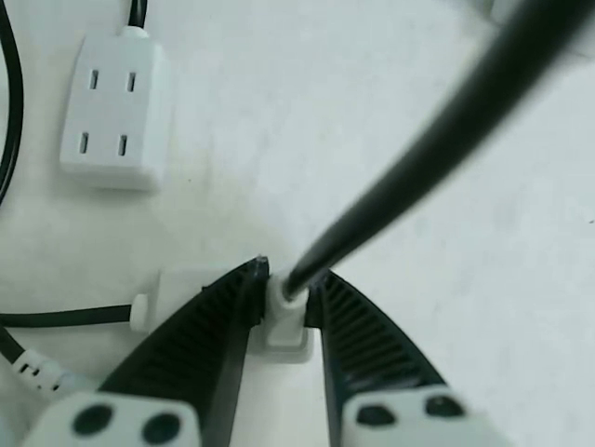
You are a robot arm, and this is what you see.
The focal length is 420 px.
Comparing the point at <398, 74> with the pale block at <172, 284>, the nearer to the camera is the pale block at <172, 284>.
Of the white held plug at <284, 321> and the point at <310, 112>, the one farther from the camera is the point at <310, 112>.
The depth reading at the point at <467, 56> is 15.3 centimeters.
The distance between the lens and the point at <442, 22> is 15.4 centimeters.
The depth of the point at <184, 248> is 14.0 centimeters.
